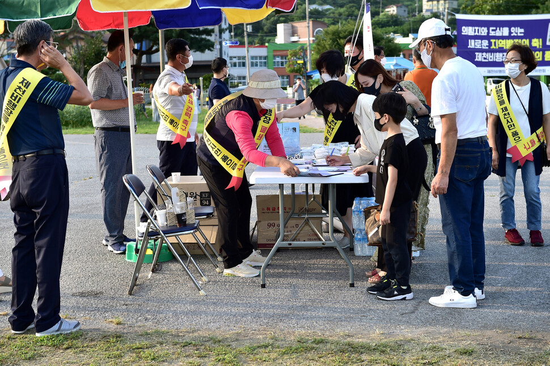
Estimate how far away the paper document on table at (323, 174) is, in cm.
439.8
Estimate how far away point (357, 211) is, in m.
5.348
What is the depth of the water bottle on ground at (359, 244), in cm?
532.8
